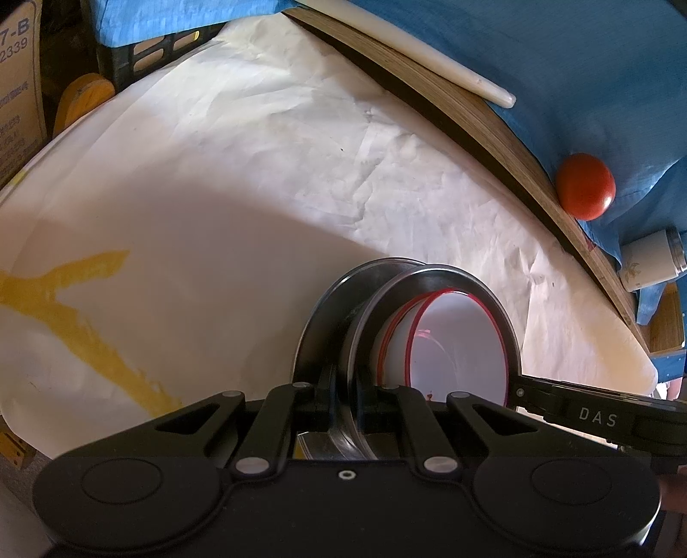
[request] Estimate how far from the lens the spot at (222, 42) is.
1: 8 inches
2: 38 inches
3: 18 inches
4: 4 inches
[reply] 1
[request] Determine the distance from the black crate at (145, 56) to the crumpled white paper sheet at (265, 180).
1: 3 inches
2: 1 inch
3: 6 inches
[reply] 3
[request] dist the spot at (438, 385) to the spot at (338, 223)?
1: 5 inches
2: 3 inches
[reply] 1
[request] Give me the depth of the black crate at (145, 56).
1: 35 inches
2: 20 inches
3: 7 inches
4: 12 inches
[reply] 3
[request] How far from the spot at (222, 42) is the spot at (523, 66)?
1: 7 inches
2: 3 inches
3: 4 inches
4: 11 inches
[reply] 4
[request] Work out whether the spot at (523, 66) or the spot at (296, 405) is the more distant one.
1: the spot at (523, 66)
2: the spot at (296, 405)
[reply] 1
[request] Is the distance from the camera to the spot at (293, 169) smaller than the distance from the camera to the spot at (382, 396)?
1: No
2: Yes
[reply] 1
